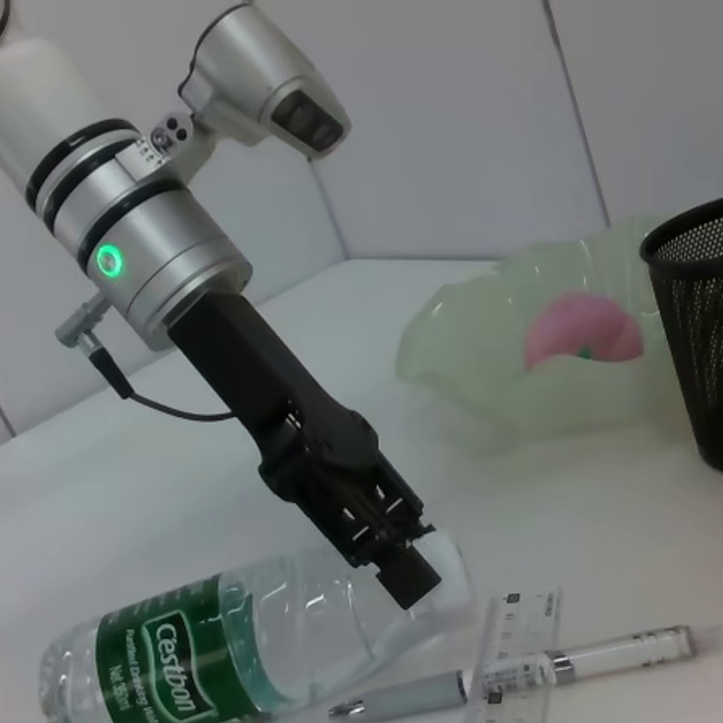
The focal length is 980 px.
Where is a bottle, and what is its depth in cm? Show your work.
Location: (232, 651)
Edge pixels: (229, 571), (280, 716)
Apparent span = √((280 - 229)² + (716 - 571)²) = 154 px
Real span ≈ 6.2 cm
Depth = focal length · real span / apparent span = 980 · 6.2 / 154 = 39.5 cm
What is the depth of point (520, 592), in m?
0.421
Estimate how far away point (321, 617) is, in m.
0.396
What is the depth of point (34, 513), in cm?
73.5
